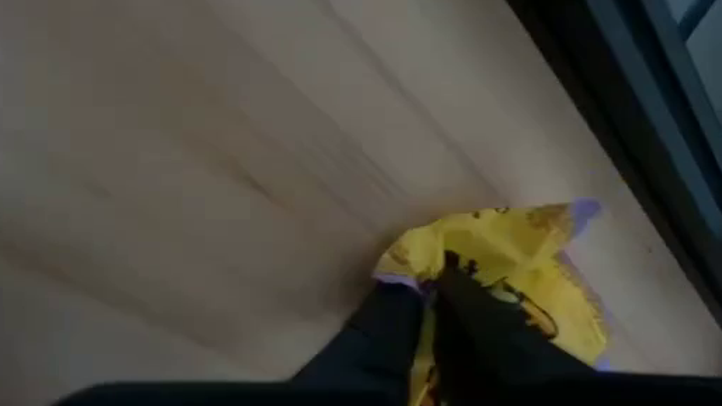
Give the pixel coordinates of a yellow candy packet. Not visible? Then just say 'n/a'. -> (510, 280)
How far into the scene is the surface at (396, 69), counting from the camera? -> 9.9 centimetres
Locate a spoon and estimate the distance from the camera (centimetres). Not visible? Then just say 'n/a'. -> n/a
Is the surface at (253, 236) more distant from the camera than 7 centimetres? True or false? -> true
